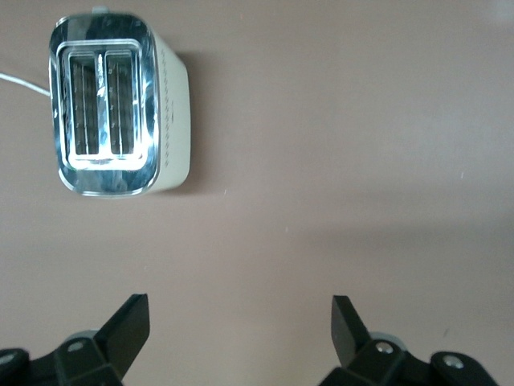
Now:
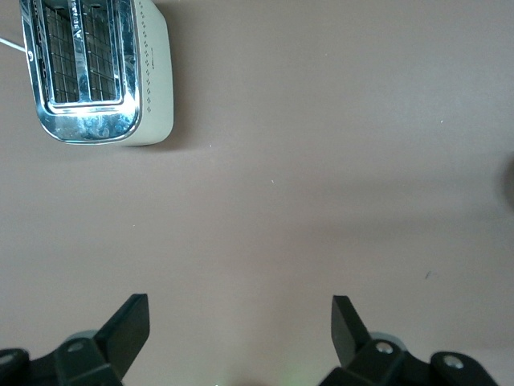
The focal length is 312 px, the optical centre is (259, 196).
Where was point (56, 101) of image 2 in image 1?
[77, 153]
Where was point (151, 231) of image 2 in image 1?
[163, 274]
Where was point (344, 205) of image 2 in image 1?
[360, 255]
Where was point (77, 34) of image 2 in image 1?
[101, 93]
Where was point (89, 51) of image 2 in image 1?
[111, 108]
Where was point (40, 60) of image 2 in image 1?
[64, 116]
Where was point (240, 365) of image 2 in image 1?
out of view
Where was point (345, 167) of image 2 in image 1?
[362, 217]
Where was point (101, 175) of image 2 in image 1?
[116, 217]
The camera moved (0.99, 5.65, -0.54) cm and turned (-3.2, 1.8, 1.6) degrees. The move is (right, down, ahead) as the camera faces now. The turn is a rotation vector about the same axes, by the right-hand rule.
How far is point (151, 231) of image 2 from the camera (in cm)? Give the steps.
In image 1: (163, 274)
Lens distortion: small
Without the rotation = (163, 274) rotated by (3.2, -1.8, -1.6) degrees = (155, 259)
Shift in y = 259 - 231 = 28 px
Pixels from centre = 259 - 196 = 63 px
Depth = (focal length * move down - pixels from centre * move ahead) / shift = (312 * 5.65 - 63 * (-0.54)) / 28 = (1762.8 - (-34.02)) / 28 = 1796.82 / 28 = 64.2 cm
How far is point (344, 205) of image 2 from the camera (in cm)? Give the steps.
In image 1: (360, 255)
Lens distortion: small
Without the rotation = (360, 255) rotated by (3.2, -1.8, -1.6) degrees = (350, 234)
Shift in y = 234 - 205 = 29 px
Pixels from centre = 234 - 196 = 38 px
Depth = (focal length * move down - pixels from centre * move ahead) / shift = (312 * 5.65 - 38 * (-0.54)) / 29 = (1762.8 - (-20.52)) / 29 = 1783.32 / 29 = 61.5 cm
